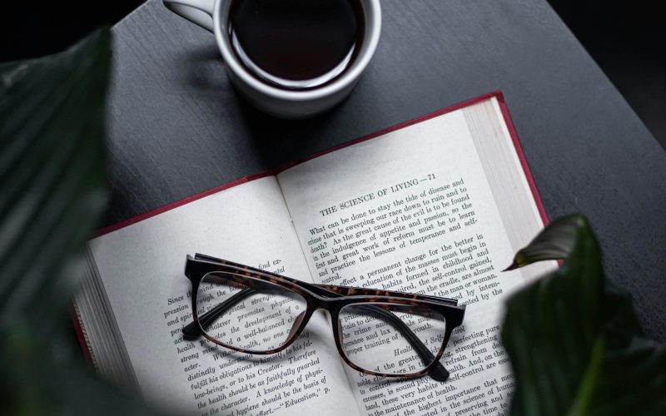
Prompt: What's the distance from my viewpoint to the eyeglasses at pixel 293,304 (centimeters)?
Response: 44.5 cm

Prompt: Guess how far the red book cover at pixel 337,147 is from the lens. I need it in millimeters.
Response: 447 mm

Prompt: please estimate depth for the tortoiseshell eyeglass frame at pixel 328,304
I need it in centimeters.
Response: 44.0 cm

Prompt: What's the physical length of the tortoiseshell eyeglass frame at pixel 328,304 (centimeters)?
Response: 13.0 cm

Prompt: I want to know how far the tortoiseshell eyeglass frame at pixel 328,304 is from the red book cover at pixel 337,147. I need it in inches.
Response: 3.1 in

